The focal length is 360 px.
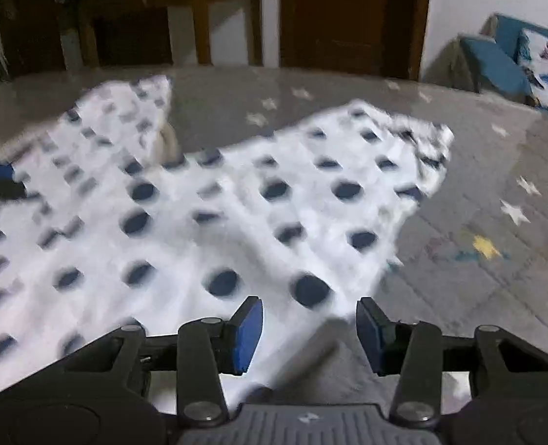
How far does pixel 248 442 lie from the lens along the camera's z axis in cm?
5.0

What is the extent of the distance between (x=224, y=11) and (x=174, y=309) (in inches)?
90.69

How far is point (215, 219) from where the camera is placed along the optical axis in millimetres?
240

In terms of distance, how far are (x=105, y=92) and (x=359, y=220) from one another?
39.2cm

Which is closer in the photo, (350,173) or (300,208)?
(300,208)

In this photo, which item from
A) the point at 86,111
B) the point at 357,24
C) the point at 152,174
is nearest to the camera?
the point at 152,174

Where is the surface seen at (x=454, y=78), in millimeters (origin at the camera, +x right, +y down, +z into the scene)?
(872, -709, 1513)

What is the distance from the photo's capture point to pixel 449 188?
26.1 cm

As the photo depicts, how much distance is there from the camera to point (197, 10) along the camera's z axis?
4.356 feet

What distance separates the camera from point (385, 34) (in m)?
1.965

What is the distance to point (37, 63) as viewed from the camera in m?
2.817

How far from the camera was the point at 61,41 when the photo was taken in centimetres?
284.2

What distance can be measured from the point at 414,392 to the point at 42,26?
395.4 centimetres

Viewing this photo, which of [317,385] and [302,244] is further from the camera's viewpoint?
[302,244]

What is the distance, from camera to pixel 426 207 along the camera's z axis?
244 mm

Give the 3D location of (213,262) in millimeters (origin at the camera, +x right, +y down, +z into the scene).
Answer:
(-36, 24, 211)

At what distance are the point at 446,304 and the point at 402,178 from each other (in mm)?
121

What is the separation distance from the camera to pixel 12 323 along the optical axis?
0.174 meters

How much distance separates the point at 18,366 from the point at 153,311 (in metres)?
0.092

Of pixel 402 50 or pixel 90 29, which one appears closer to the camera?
pixel 90 29

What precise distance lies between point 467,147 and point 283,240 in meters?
0.222

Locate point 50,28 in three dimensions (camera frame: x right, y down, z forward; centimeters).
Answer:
(-224.9, -185.9, 266.5)

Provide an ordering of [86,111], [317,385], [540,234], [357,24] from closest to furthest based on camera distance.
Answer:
[317,385], [540,234], [86,111], [357,24]
